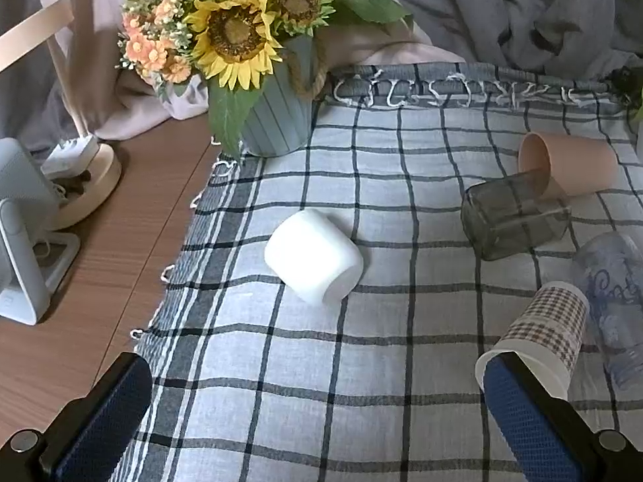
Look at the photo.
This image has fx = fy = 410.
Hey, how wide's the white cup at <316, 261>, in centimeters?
8.2
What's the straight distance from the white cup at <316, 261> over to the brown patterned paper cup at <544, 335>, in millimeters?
183
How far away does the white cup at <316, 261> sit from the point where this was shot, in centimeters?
32.6
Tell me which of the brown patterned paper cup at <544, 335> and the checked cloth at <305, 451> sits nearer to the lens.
brown patterned paper cup
